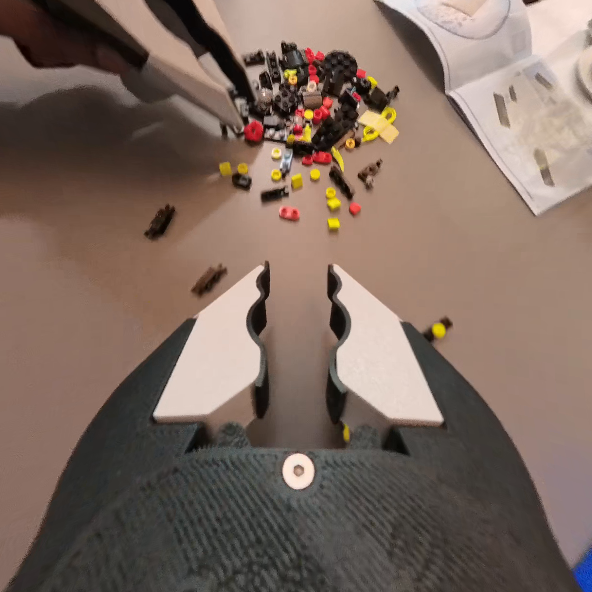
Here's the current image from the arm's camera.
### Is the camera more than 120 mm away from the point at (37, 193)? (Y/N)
Y

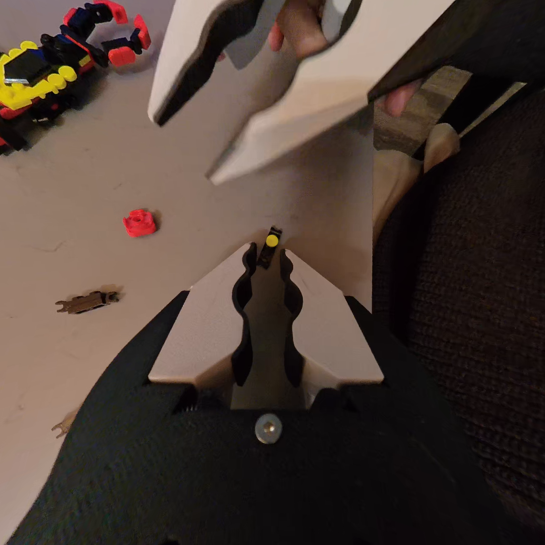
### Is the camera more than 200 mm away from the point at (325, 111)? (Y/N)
N

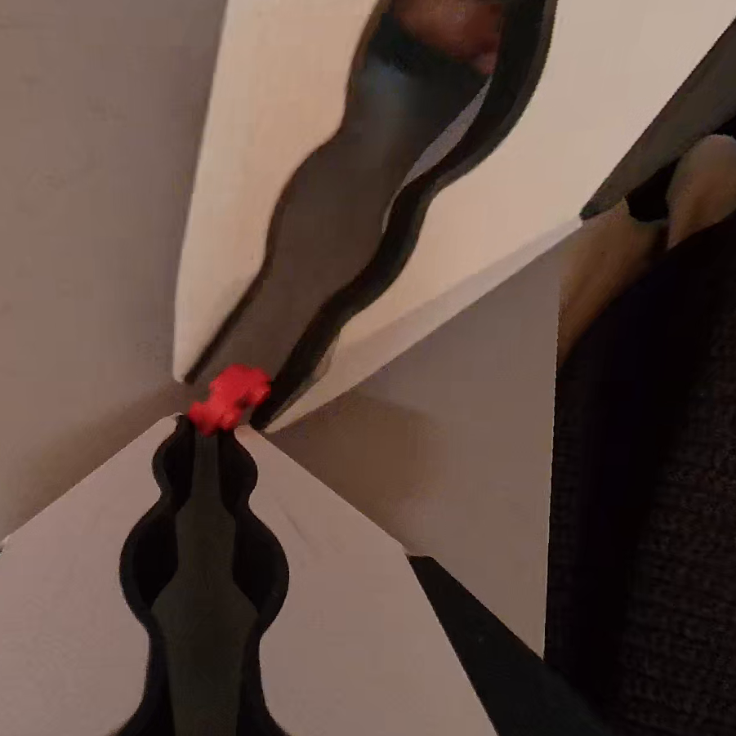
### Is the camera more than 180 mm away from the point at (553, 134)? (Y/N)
N

